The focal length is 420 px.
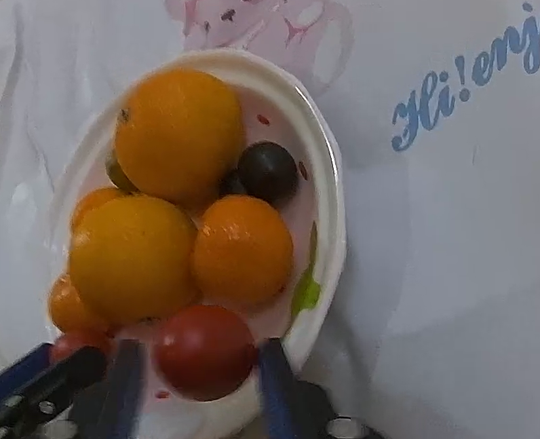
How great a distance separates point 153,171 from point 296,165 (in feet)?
0.202

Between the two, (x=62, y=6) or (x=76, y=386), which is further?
(x=62, y=6)

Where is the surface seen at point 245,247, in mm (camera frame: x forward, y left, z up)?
(150, 9, -10)

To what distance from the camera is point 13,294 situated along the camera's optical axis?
10.37 inches

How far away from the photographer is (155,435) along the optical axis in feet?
0.529

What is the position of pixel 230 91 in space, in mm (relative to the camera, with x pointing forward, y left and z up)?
(186, 17, 59)

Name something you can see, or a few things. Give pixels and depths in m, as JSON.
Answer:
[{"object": "plate", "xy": [328, 175], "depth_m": 0.150}]

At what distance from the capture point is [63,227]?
0.243 meters

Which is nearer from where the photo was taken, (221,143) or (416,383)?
(416,383)

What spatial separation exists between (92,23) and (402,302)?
0.309 meters

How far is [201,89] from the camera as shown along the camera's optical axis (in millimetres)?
176

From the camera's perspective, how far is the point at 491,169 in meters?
0.122

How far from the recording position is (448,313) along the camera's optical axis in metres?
0.124

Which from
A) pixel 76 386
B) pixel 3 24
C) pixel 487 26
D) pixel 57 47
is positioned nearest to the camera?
pixel 487 26

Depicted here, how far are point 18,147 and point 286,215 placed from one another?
0.275 meters

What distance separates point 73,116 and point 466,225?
10.75 inches

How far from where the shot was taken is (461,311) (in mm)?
121

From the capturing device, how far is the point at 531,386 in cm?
10.0
